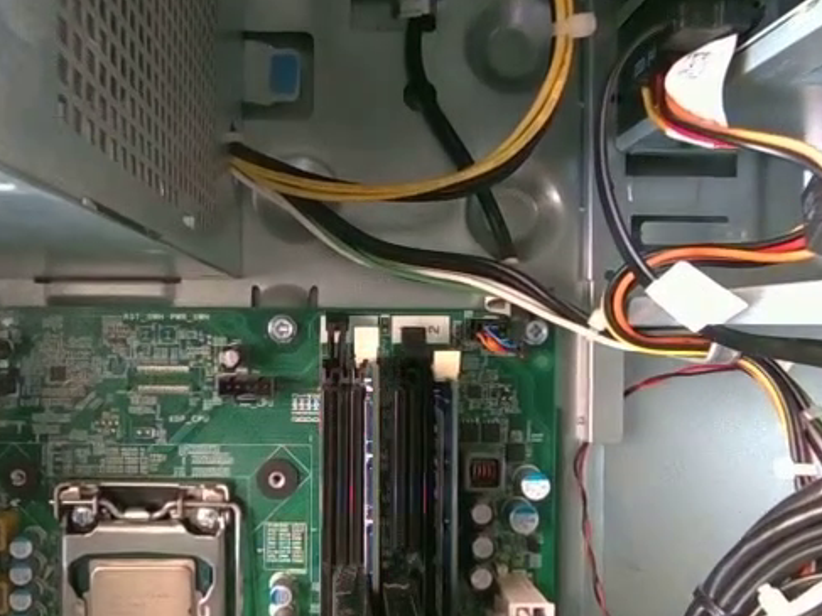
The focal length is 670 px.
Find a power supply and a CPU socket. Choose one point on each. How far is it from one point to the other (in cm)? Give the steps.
Power supply: pixel (81, 90), depth: about 7.6 cm
CPU socket: pixel (142, 586), depth: about 18.7 cm
Offset in the image plane: about 10.2 cm
Depth offset = 18.7 - 7.6 = 11.1 cm
Straight-line distance = sqrt(offset in the image plane^2 + depth offset^2) = sqrt(10.2^2 + 11.1^2) = 15.1 cm
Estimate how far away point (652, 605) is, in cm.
20.6
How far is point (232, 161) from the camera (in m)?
0.18
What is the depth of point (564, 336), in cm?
19.8
